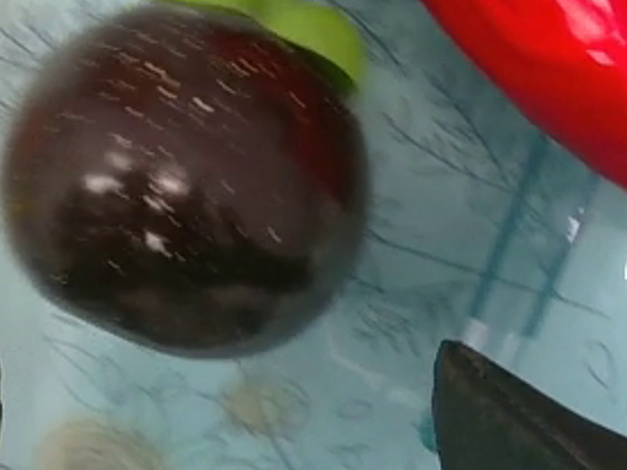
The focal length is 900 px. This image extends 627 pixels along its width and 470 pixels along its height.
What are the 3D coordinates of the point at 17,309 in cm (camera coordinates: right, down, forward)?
(-7.5, 1.9, 21.9)

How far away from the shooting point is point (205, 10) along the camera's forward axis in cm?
15.4

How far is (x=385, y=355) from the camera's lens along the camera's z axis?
202 mm

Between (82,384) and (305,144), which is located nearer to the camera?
(305,144)

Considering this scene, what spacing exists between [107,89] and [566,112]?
7.2 centimetres

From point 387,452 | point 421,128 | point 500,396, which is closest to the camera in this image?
point 500,396

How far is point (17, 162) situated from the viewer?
0.146 metres

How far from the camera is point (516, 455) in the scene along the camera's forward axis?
109 millimetres

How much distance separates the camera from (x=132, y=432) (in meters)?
0.225

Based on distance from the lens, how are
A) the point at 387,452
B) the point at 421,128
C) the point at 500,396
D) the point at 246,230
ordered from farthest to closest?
the point at 387,452
the point at 421,128
the point at 246,230
the point at 500,396

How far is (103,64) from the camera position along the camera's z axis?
14.3cm

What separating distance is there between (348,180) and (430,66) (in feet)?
0.125

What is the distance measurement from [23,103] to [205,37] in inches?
1.32

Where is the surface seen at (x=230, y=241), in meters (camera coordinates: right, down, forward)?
(-0.013, 0.001, 0.140)

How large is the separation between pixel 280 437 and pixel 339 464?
0.051ft

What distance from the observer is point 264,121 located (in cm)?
14.2

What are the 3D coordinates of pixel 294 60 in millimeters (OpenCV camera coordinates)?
(-4, -30, 152)

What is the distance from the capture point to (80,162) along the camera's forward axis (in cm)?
13.9

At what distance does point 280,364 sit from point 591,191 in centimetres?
7.8

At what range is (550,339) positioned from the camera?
194 mm

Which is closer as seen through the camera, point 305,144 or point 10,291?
point 305,144

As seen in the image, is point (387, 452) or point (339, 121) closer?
point (339, 121)
